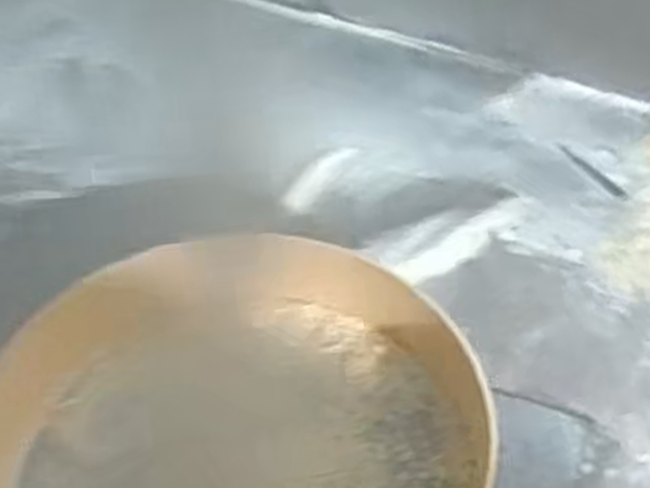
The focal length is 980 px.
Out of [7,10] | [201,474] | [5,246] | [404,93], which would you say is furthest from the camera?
[7,10]

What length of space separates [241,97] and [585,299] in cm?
35.8

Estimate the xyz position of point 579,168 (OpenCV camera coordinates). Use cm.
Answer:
(20.7, -6.1, 80.3)

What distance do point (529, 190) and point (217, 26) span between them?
334 millimetres

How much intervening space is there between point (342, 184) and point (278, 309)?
0.15 meters

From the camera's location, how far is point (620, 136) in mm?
827

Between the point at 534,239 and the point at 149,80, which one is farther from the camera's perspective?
the point at 149,80

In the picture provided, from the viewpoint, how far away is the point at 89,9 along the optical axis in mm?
947

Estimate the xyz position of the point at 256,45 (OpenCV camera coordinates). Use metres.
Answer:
(-0.062, -0.180, 0.909)

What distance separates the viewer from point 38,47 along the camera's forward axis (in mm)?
923

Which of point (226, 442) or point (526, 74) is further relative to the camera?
point (526, 74)

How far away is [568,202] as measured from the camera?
77.6cm

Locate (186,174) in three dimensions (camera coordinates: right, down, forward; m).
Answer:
(-0.115, -0.057, 0.816)

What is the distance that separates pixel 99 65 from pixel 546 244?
435 millimetres

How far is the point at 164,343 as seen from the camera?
2.166 feet

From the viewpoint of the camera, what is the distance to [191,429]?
62.1 centimetres

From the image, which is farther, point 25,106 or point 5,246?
point 25,106

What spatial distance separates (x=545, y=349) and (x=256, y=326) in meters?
0.20

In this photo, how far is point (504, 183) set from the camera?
792mm

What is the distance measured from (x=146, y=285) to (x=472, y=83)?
36.3cm

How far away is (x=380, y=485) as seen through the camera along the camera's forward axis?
0.60 metres

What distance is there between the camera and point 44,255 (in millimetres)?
764

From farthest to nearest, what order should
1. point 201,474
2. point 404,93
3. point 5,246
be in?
point 404,93 > point 5,246 > point 201,474
